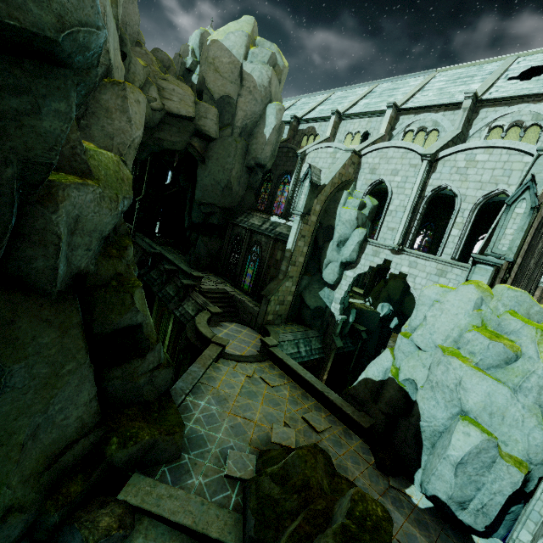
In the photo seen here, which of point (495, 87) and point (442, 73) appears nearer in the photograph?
point (495, 87)

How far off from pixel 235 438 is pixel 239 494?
2169 millimetres

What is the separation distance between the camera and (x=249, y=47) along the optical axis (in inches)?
965

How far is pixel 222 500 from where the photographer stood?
828 cm

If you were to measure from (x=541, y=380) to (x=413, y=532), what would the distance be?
652 cm

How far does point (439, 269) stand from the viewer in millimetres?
17109

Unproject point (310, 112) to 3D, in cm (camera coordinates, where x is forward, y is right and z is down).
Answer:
(3241, 471, -1899)

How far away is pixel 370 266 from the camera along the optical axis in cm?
2062

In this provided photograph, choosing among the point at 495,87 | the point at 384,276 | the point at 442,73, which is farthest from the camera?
the point at 384,276

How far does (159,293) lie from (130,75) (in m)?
16.3

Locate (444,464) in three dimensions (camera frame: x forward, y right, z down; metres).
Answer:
(9.23, 5.87, 6.56)

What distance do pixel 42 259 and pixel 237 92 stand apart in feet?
77.5

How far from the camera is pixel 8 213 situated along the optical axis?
531 cm

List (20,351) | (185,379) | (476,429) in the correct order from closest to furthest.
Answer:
(20,351) → (476,429) → (185,379)

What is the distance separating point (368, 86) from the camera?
3059 centimetres

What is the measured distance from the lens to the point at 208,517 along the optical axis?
300 inches

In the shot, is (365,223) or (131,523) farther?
(365,223)

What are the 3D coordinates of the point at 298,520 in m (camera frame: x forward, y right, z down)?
(6.52, 0.64, 5.98)

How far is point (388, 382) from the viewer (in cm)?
1312

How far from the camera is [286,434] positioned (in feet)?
37.5

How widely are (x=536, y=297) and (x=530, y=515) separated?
3640 cm

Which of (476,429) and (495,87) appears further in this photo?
(495,87)

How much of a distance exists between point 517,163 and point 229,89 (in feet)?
72.2
